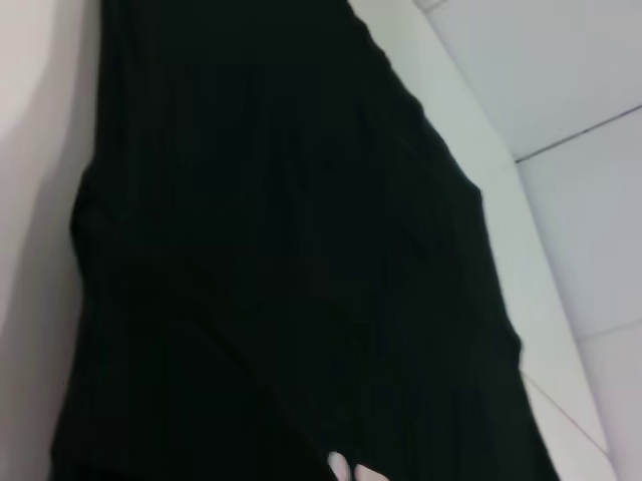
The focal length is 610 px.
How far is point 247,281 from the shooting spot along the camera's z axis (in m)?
0.27

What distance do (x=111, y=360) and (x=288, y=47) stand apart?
0.29 m

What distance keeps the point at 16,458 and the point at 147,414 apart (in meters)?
0.04

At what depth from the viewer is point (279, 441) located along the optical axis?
244 mm

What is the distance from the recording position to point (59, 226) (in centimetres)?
19.8

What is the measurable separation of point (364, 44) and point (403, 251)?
22.3cm

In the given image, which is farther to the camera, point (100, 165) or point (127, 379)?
point (100, 165)

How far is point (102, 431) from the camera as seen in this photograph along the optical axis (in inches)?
6.97

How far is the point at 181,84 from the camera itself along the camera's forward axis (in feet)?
0.93

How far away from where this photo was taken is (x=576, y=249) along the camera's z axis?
101.7cm

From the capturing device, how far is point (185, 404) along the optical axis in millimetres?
206

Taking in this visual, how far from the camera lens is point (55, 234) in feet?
0.64

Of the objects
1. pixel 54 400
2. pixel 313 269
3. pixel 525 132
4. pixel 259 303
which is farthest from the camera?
pixel 525 132

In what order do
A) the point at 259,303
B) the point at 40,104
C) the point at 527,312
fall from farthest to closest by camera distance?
the point at 527,312 > the point at 259,303 > the point at 40,104

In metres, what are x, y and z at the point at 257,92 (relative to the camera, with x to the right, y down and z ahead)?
(-0.032, -0.087, 0.348)

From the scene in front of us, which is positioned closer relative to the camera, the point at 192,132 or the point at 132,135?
the point at 132,135

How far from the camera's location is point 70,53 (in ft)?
0.77

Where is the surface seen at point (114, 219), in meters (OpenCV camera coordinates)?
(-0.068, -0.008, 0.208)

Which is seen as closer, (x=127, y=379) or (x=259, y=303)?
(x=127, y=379)

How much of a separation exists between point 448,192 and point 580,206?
0.52 metres

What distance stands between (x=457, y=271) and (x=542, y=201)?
0.61m

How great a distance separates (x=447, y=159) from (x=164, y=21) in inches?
17.59

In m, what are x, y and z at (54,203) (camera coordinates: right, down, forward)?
(-0.084, -0.013, 0.200)
